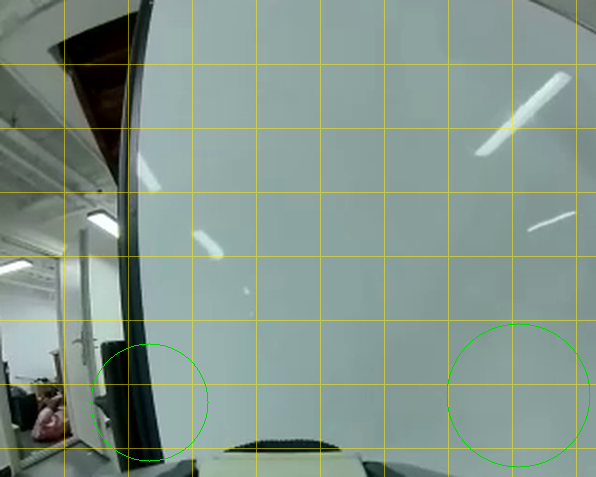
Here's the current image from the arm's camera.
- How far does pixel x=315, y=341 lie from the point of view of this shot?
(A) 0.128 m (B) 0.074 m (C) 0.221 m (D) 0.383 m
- (C) 0.221 m
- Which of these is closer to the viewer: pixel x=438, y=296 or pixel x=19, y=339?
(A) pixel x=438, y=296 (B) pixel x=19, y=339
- (A) pixel x=438, y=296
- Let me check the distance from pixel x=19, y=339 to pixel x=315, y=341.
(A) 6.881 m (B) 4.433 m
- (B) 4.433 m
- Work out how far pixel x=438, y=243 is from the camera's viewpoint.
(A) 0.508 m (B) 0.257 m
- (B) 0.257 m
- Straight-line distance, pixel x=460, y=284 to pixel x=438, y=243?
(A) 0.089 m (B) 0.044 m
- (B) 0.044 m
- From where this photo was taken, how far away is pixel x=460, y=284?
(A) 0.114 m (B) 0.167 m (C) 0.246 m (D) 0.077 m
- (C) 0.246 m
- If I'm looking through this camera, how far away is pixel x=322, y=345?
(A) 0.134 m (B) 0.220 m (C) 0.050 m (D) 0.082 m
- (B) 0.220 m
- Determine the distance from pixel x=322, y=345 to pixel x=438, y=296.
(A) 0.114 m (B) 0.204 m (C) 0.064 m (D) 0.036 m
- (A) 0.114 m
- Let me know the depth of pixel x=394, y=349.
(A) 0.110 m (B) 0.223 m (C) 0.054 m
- (B) 0.223 m
